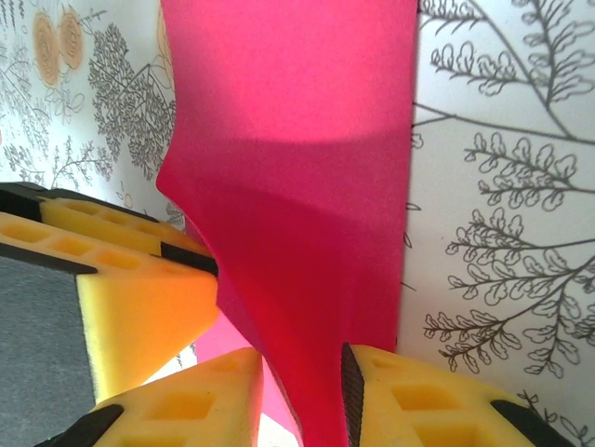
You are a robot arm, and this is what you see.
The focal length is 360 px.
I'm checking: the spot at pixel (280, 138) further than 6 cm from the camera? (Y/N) Y
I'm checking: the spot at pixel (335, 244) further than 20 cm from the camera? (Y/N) N
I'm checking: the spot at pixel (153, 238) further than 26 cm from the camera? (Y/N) N
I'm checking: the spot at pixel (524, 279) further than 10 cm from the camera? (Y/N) N
